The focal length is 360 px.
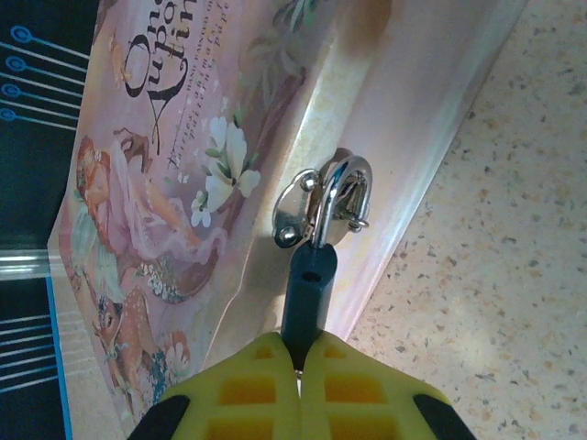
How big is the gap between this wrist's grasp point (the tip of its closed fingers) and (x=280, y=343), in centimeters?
1.0

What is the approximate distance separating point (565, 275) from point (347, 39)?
0.10m

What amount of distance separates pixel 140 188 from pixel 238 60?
0.07 m

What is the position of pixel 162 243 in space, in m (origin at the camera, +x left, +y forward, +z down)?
(0.048, 0.129, 0.007)

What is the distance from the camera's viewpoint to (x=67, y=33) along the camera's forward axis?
390 mm

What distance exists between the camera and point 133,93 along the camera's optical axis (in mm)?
150

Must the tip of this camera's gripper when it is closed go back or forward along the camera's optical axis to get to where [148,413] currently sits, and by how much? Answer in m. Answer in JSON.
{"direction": "back", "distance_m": 0.034}

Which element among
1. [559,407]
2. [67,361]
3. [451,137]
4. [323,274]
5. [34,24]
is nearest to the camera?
[323,274]

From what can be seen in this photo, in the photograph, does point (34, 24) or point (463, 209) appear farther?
point (34, 24)

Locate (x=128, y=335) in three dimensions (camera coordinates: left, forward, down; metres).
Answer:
(0.069, 0.148, 0.047)

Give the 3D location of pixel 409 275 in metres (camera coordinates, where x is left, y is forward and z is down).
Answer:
(-0.049, 0.154, 0.022)

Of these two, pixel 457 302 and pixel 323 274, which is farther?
pixel 457 302

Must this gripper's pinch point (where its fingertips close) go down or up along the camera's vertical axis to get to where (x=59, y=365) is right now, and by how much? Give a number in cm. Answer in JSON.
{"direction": "down", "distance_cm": 20.2}

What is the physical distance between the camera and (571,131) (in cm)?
11.6

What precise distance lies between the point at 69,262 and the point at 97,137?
0.09 meters

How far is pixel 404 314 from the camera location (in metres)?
0.15

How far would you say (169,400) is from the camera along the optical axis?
6.3 centimetres

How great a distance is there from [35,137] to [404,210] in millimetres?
524

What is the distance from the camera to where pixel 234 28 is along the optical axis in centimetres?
10.3

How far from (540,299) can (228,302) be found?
0.10m

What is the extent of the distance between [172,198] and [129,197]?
1.50 inches

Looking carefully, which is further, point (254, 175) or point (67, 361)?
point (67, 361)

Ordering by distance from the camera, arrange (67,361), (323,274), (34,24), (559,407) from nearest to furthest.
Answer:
(323,274) → (559,407) → (34,24) → (67,361)

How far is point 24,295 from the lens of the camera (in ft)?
2.07

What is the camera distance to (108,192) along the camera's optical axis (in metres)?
0.17

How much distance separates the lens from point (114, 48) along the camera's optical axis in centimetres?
16.5

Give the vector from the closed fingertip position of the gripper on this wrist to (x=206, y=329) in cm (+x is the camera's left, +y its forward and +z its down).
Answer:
(2.7, 1.2, -0.4)
